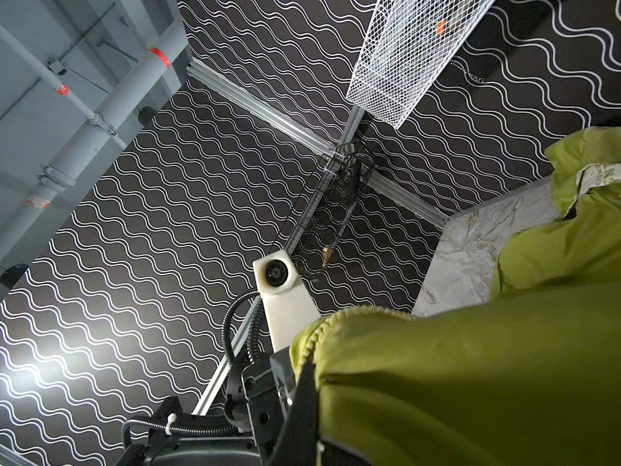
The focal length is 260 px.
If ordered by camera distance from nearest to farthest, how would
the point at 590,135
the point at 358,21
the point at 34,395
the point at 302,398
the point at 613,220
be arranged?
the point at 302,398
the point at 613,220
the point at 590,135
the point at 358,21
the point at 34,395

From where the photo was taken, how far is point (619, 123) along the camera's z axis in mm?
379

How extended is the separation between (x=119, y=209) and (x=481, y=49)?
898mm

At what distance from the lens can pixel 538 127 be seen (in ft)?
1.489

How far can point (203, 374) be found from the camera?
69.3cm

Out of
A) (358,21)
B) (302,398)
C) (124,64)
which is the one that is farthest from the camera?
(124,64)

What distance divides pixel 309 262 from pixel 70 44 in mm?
3170

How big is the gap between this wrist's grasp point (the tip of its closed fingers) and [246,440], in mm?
279

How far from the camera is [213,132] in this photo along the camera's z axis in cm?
82.5

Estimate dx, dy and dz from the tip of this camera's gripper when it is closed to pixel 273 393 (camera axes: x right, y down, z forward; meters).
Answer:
(-0.028, 0.056, 0.089)

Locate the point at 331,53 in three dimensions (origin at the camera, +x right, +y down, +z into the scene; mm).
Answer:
(47, -371, 566)

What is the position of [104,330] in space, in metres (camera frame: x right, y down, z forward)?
(-0.518, 0.230, 0.682)

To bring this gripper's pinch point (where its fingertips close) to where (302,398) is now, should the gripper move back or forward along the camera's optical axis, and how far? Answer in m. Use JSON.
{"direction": "back", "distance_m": 0.020}

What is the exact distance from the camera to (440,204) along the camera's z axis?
0.811m

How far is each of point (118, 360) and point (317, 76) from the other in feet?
2.721

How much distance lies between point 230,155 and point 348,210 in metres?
0.401

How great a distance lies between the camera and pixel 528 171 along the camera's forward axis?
0.538 metres

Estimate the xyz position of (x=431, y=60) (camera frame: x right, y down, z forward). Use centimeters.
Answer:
(15.6, -20.8, 32.5)

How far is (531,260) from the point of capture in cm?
36.1

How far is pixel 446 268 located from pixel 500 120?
0.342 meters

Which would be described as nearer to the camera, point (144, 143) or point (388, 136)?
point (388, 136)

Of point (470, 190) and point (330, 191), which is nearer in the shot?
point (470, 190)

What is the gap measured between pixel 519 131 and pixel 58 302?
1.106 meters

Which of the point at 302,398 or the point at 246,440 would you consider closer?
the point at 302,398

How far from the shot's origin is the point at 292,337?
0.672 feet

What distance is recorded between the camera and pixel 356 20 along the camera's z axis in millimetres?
475

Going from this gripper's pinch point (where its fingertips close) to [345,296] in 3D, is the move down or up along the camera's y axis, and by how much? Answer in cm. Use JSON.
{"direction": "down", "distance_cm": 12.9}
